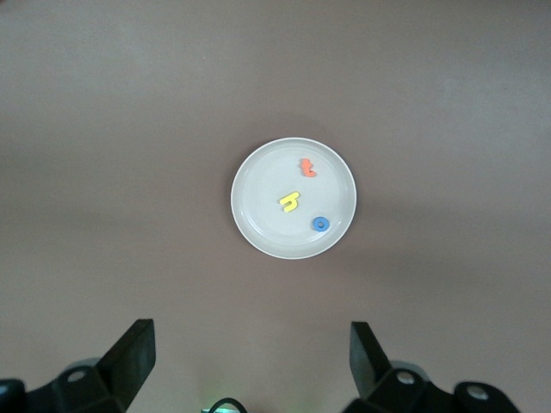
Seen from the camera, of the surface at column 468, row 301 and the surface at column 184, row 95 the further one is the surface at column 468, row 301.
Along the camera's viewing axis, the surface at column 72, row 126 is 52.1 centimeters out.
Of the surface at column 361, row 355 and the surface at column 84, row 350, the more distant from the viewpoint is the surface at column 84, row 350.
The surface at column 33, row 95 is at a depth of 50.8 centimeters.
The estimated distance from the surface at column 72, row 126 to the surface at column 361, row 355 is 56.1 centimeters.
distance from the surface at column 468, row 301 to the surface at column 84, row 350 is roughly 72.5 centimeters
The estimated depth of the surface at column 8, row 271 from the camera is 58.7 centimeters.
